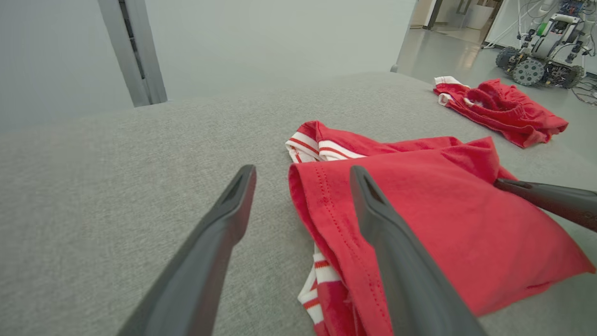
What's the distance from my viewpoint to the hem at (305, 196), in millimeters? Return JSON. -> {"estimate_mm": 163}
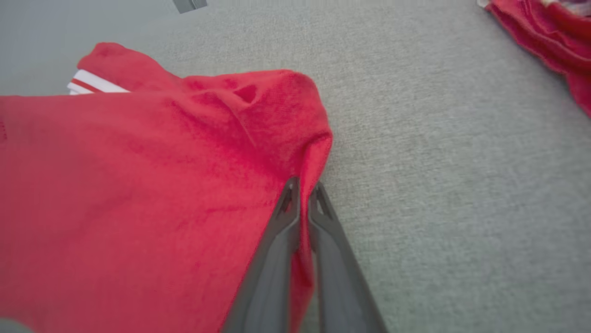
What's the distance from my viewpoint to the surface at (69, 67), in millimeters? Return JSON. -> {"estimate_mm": 261}
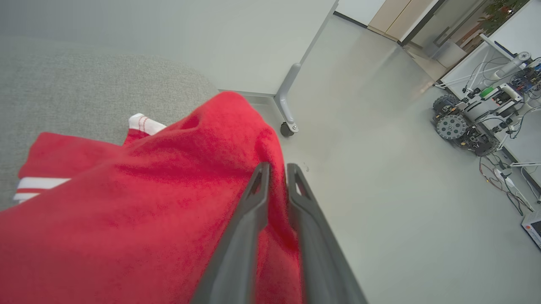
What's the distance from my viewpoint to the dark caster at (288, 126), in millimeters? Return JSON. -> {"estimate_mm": 897}
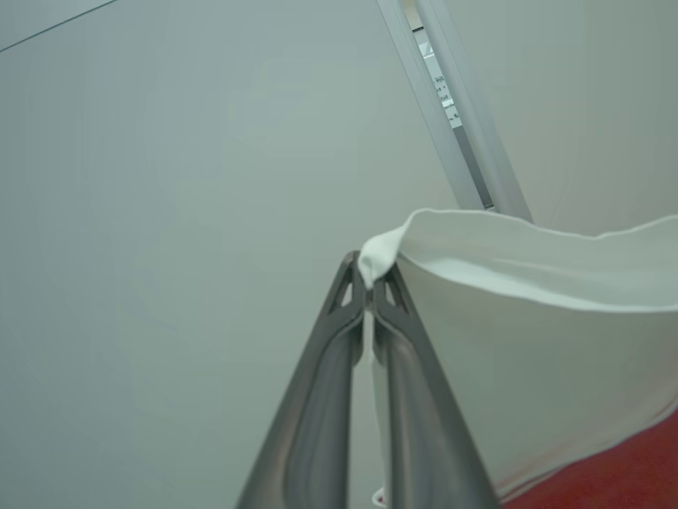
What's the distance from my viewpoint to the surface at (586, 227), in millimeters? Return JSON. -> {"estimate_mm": 421}
